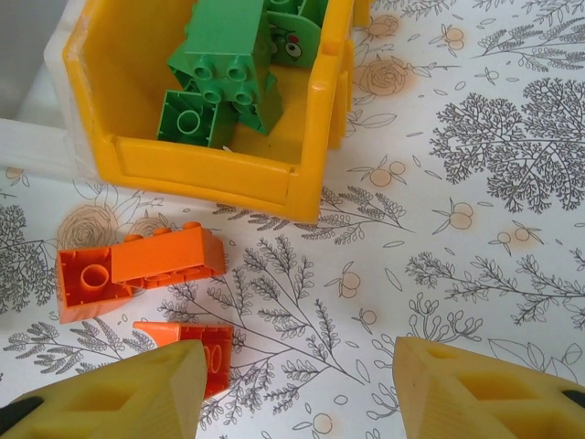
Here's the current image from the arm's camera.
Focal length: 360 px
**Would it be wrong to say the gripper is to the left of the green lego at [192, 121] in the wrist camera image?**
yes

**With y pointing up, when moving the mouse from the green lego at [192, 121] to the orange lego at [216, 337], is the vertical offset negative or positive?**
negative

